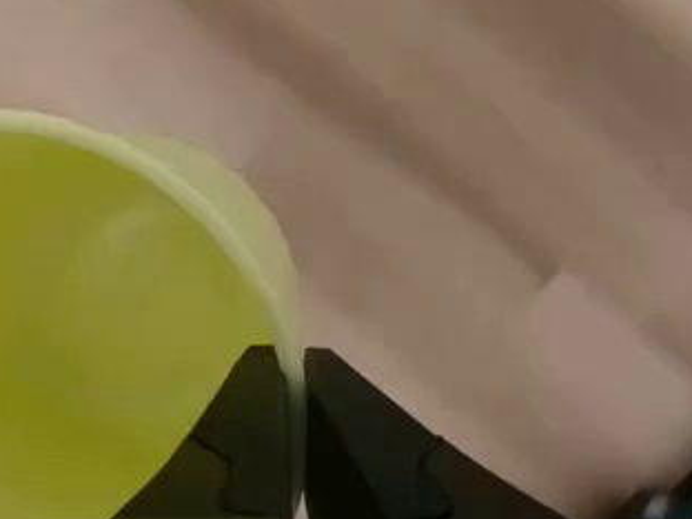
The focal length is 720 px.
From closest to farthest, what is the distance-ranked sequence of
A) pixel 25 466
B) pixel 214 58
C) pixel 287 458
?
1. pixel 287 458
2. pixel 25 466
3. pixel 214 58

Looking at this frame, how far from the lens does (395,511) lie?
0.06 m

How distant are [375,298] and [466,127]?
0.321 ft

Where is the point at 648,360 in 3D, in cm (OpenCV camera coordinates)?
(15.0, 5.1, 38.9)

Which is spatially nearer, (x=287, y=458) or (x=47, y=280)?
(x=287, y=458)

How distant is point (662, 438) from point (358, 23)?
0.26 meters

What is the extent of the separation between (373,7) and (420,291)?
0.15 metres

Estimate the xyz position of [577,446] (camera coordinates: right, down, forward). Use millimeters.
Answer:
(116, 96, 388)

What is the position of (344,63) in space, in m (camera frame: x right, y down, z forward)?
(-0.002, -0.100, 0.370)

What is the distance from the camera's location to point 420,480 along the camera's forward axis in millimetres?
68

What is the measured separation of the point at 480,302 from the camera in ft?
1.25

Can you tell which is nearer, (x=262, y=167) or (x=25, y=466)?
(x=25, y=466)

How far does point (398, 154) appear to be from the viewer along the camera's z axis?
374mm

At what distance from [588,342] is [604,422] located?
0.137ft

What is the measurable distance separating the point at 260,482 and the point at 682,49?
0.38 m

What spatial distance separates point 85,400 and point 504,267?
0.27 meters

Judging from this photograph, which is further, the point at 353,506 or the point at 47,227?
the point at 47,227

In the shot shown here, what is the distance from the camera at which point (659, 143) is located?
0.39 metres

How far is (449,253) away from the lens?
37.9 centimetres

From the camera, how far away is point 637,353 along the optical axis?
389 mm

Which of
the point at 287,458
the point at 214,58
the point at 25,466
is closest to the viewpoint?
the point at 287,458

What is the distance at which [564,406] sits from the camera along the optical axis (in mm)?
387

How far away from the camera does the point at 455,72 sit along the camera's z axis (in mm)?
375
